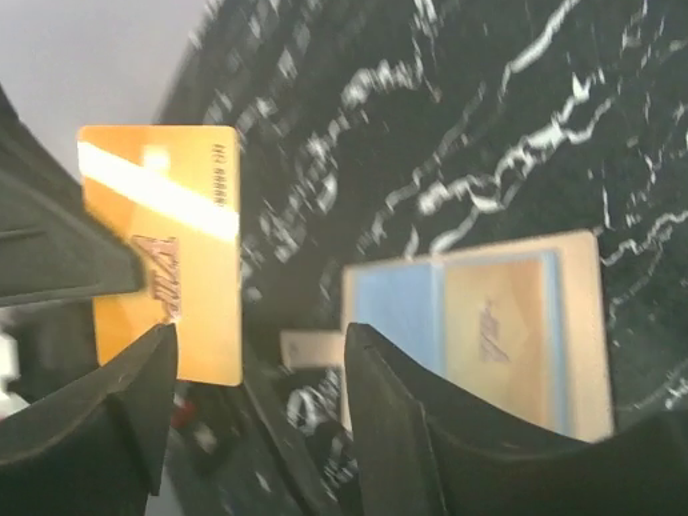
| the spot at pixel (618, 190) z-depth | 28 cm. |
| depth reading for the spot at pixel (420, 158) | 36 cm. |
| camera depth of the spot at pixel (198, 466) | 48 cm. |
